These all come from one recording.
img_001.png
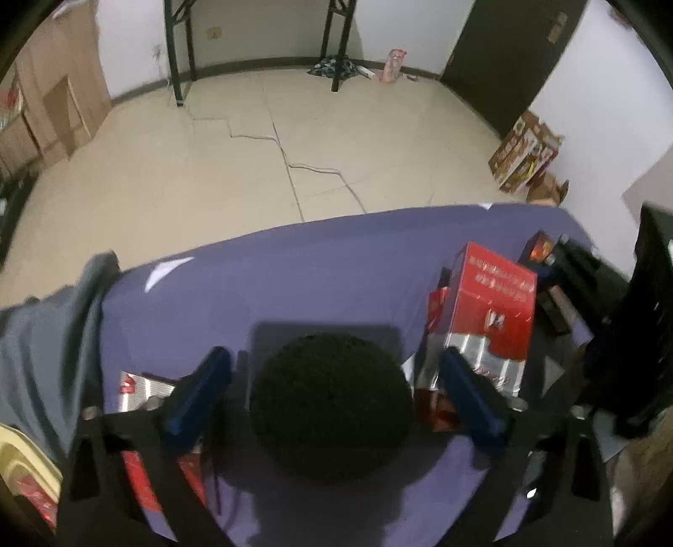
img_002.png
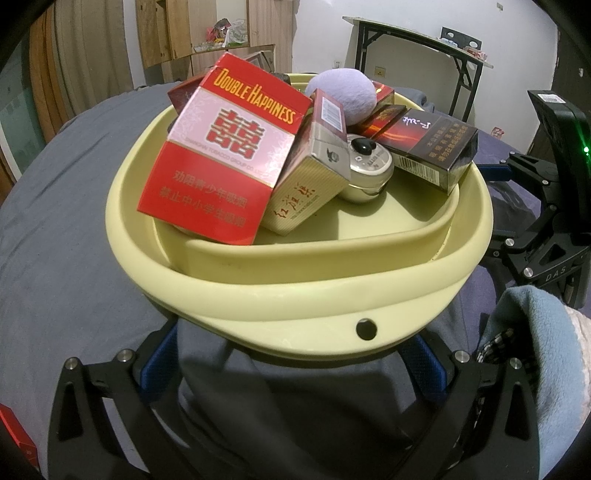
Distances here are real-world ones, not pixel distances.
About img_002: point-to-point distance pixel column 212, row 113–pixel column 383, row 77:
188.3 centimetres
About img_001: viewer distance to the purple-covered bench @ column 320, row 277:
16.1 centimetres
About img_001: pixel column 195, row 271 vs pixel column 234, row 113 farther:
Pixel column 234, row 113
